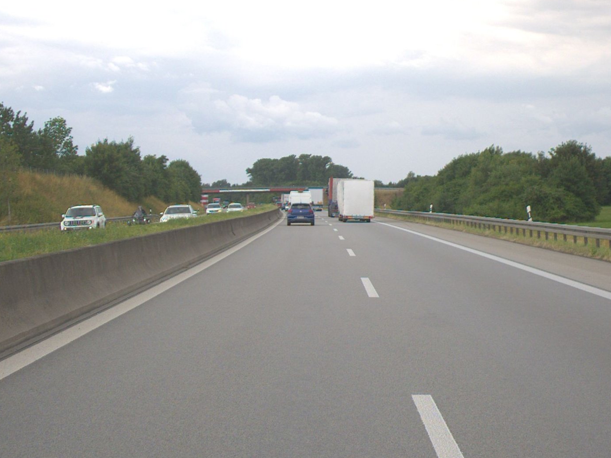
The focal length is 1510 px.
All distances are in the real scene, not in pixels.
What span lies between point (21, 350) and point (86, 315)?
4.39 metres

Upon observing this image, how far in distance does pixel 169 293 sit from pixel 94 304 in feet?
13.5

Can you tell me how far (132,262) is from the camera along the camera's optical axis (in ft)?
82.4

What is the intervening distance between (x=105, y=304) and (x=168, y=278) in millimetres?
7370

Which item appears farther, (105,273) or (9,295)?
(105,273)

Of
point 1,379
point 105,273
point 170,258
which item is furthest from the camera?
point 170,258

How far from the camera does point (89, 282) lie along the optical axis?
67.7ft

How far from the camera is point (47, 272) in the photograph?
17.9 m

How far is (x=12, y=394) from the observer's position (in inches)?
461

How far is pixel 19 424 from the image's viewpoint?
10.1 metres

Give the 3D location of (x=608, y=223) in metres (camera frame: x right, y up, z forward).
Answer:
(8.74, 0.14, 43.45)

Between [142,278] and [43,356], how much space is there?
1076 centimetres

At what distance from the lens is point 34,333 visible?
16.1 m

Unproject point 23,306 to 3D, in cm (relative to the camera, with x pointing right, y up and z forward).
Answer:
(-303, -82, 1629)

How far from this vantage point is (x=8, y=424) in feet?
33.2

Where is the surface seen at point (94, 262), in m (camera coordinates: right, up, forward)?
(-2.96, -0.47, 21.27)

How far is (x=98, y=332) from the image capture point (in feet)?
56.5

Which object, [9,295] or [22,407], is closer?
[22,407]

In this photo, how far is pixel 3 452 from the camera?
29.6ft

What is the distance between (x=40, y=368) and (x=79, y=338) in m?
2.92

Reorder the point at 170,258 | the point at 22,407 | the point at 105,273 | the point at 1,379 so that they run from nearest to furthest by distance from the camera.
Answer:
the point at 22,407 → the point at 1,379 → the point at 105,273 → the point at 170,258

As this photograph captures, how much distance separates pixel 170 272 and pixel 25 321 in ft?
41.2

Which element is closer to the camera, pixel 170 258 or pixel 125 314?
pixel 125 314
